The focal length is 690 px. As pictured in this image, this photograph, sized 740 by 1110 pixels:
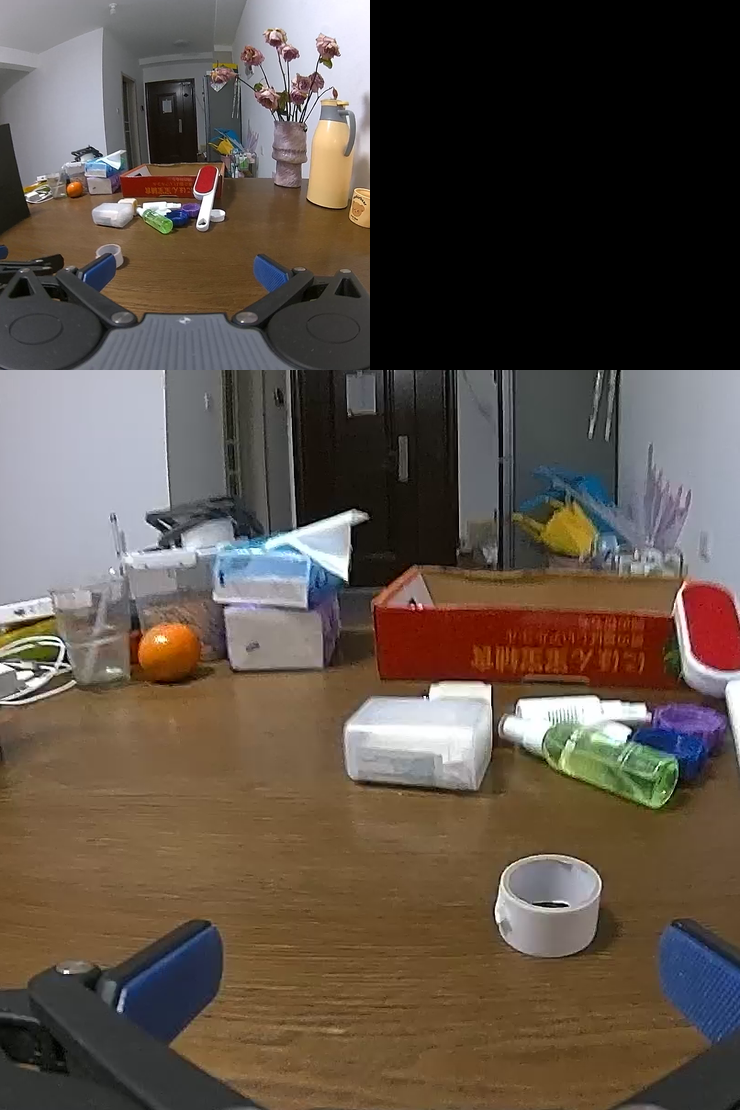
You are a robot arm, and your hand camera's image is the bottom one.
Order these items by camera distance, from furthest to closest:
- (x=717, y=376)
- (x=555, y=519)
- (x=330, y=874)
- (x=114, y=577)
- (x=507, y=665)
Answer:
(x=555, y=519) → (x=717, y=376) → (x=114, y=577) → (x=507, y=665) → (x=330, y=874)

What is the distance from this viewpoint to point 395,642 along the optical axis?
2.010 feet

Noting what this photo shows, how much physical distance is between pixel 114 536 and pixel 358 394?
250.4 cm

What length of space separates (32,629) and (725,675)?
0.737 m

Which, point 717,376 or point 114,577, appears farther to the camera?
point 717,376

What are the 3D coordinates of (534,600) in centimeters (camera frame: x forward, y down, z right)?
(78.7, -16.7, 19.3)

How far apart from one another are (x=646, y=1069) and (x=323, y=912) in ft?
0.535

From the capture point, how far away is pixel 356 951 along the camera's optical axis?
11.34 inches

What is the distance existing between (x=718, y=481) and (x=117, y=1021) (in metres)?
2.124

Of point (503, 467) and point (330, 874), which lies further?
point (503, 467)

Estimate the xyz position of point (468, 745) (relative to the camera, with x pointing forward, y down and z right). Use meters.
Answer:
(0.404, 0.003, 0.058)

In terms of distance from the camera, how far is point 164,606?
71.7 cm

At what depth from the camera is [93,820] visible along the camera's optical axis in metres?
0.415

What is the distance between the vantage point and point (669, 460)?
7.077 feet

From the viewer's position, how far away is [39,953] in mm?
291

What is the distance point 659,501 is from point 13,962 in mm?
2579

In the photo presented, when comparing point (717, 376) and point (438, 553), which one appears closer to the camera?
point (717, 376)

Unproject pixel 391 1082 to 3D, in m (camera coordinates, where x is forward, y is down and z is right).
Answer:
(0.219, 0.119, 0.005)

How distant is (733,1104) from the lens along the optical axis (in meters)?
0.057

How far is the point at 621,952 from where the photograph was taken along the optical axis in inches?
10.62

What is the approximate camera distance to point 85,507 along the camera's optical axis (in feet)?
9.061

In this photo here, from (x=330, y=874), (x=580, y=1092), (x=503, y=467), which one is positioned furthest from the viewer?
(x=503, y=467)

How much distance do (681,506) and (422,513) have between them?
9.541 ft
